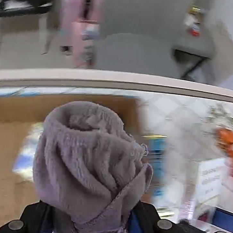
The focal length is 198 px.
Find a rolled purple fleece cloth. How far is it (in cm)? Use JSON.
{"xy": [90, 171], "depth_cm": 8.9}
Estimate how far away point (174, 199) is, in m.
0.396
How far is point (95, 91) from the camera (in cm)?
42.4
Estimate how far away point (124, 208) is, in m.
0.087
